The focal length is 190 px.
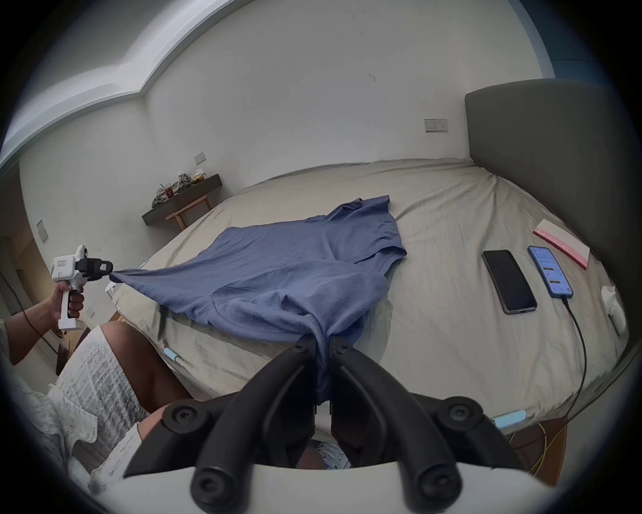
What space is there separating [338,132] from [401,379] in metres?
1.473

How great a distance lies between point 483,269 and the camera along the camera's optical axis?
0.277 meters

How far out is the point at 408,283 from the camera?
1.018 ft

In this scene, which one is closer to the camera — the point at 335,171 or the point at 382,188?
the point at 382,188

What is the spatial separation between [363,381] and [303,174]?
4.887 ft

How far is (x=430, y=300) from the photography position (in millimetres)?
270

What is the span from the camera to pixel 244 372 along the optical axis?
9.50 inches

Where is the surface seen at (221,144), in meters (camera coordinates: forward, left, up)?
(1.456, 0.943, 1.081)

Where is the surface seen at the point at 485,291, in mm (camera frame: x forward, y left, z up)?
(242, -283, -59)

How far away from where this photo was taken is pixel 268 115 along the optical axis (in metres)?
1.225

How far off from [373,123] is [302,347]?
4.801 feet

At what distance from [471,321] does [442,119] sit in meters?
1.409

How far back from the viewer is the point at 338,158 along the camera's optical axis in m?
1.330

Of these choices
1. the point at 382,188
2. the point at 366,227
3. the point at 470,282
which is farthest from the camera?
the point at 382,188

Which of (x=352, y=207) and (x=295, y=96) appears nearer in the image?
(x=352, y=207)

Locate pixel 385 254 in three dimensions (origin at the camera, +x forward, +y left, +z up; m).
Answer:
(0.373, -0.133, 0.005)

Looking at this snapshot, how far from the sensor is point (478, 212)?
428mm

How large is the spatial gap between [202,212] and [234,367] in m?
1.771

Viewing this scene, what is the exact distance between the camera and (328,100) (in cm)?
106.5

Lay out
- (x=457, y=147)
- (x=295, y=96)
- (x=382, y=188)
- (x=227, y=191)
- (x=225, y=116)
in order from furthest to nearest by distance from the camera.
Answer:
(x=227, y=191)
(x=225, y=116)
(x=295, y=96)
(x=457, y=147)
(x=382, y=188)

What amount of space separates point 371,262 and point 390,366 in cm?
20.2

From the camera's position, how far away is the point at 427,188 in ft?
2.111

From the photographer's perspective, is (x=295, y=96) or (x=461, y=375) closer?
(x=461, y=375)
